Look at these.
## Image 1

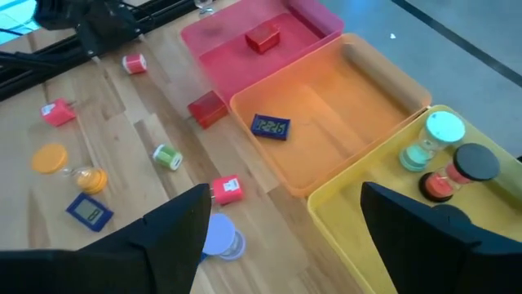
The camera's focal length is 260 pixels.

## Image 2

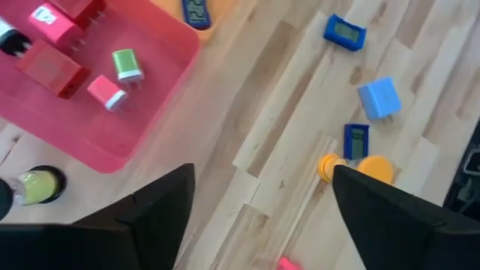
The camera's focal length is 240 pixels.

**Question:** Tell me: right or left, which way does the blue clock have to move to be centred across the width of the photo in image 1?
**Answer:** Right

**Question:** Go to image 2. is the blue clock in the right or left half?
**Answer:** Right

